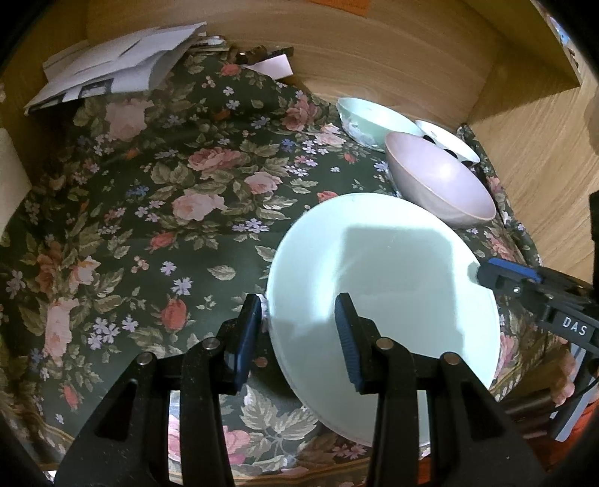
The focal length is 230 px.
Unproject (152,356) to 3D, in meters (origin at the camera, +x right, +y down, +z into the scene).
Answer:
(-0.051, 0.040, 0.061)

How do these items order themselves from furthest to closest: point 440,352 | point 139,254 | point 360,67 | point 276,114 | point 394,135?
point 360,67 > point 276,114 > point 394,135 > point 139,254 > point 440,352

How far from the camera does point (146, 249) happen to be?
0.500 feet

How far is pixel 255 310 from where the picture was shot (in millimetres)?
99

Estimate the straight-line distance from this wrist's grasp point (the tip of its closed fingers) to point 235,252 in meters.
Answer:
0.07

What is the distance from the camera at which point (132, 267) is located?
5.56 inches

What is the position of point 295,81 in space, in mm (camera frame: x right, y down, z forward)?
(-6, -268, 317)

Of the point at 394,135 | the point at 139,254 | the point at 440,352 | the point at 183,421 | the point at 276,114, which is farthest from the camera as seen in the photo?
the point at 276,114

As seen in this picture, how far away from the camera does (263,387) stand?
11.4 centimetres

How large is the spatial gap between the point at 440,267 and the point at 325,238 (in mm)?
105

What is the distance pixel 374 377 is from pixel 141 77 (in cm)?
23.8

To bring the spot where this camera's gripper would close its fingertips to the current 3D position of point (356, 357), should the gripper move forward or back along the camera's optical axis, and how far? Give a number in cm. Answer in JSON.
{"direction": "back", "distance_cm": 5.8}

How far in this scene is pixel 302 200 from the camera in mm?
217

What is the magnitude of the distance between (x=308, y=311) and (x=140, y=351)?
111mm

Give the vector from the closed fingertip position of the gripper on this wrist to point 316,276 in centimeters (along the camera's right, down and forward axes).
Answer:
(1.1, -1.4, 0.9)

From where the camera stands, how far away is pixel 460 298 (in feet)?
0.50

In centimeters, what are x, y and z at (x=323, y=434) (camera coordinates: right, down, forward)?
(1.5, 11.9, 10.4)

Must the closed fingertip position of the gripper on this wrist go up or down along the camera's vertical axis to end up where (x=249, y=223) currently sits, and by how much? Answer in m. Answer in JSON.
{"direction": "up", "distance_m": 0.050}

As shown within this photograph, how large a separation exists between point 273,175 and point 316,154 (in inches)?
2.78

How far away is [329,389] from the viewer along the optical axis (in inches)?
3.82

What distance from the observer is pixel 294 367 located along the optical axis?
96 mm

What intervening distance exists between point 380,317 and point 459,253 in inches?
3.98

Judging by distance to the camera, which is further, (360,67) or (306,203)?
(360,67)

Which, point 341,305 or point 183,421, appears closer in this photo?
point 183,421

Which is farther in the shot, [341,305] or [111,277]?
[111,277]

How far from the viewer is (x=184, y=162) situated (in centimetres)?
21.9

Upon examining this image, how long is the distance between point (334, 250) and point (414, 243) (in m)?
0.08
